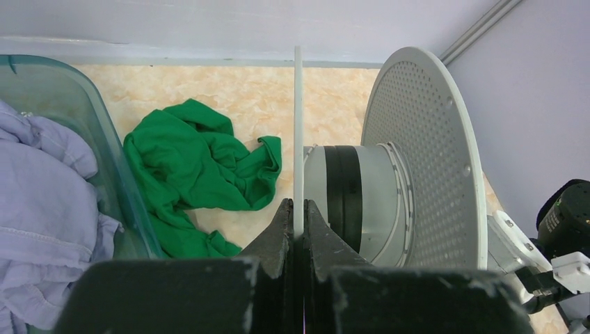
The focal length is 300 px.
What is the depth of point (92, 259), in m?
0.352
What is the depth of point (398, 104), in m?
0.170
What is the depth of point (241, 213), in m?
0.478
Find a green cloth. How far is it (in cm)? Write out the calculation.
Location: (197, 170)
Endpoints: (125, 152), (253, 210)
Span in pixels = √((253 − 125)² + (210 − 152)²) = 141 px
Real span ≈ 19.2 cm
Depth = focal length × real span ÷ span in pixels = 300 × 19.2 ÷ 141 = 40.9 cm
